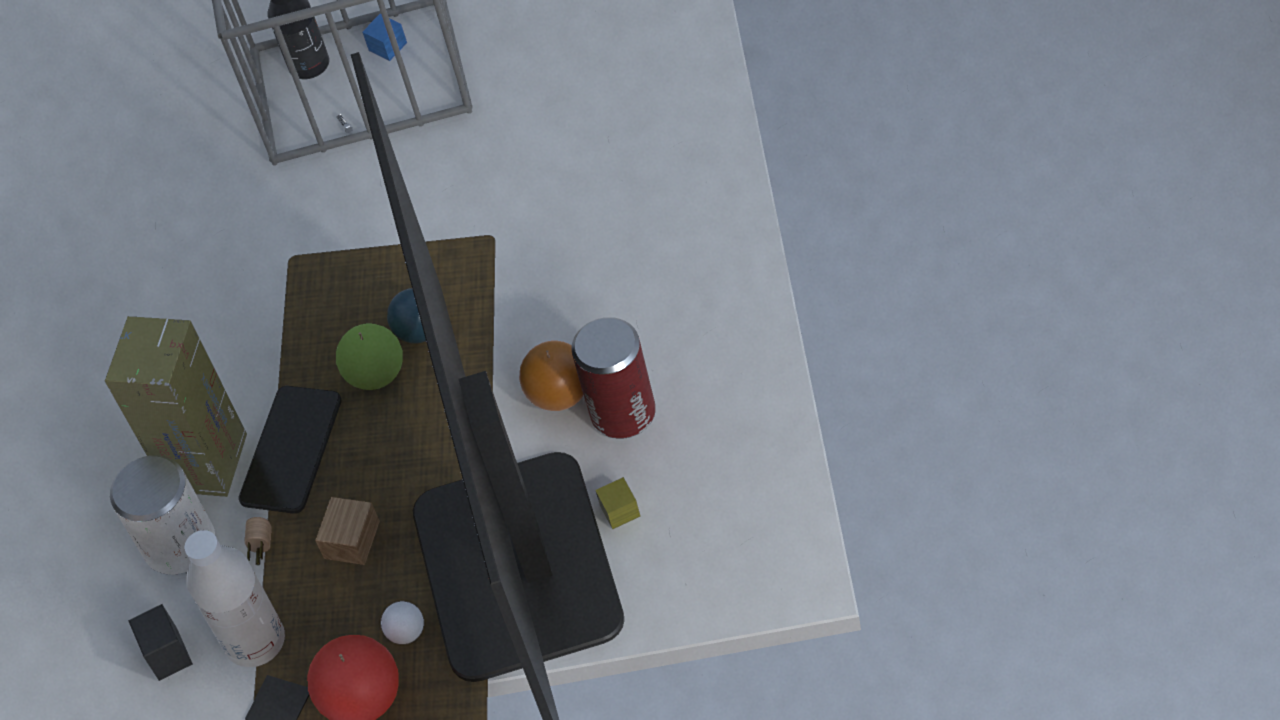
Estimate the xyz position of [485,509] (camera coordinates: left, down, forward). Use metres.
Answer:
(0.122, 0.118, 1.942)

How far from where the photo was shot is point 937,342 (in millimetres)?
3494

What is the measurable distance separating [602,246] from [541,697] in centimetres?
70.0

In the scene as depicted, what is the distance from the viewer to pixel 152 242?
2656 mm

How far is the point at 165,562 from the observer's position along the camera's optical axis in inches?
93.84

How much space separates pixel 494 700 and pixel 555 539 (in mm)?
959

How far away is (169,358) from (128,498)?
142 millimetres

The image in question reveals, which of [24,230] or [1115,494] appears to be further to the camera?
[1115,494]

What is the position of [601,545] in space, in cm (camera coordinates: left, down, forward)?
(3.7, 17.7, 234.5)

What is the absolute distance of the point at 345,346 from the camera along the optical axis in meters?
2.464

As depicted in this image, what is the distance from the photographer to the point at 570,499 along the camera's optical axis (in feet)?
7.808

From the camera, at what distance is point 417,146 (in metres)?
2.681

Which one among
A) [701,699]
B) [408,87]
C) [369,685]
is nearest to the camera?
[369,685]

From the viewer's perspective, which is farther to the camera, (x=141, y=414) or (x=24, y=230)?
(x=24, y=230)

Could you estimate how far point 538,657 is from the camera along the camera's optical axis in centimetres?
210.7

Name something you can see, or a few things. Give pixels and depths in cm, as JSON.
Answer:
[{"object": "bottle", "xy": [232, 601], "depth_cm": 223.9}, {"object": "block", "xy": [160, 642], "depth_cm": 230.6}]

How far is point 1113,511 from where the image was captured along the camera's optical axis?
3.297 meters

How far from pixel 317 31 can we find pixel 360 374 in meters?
0.471
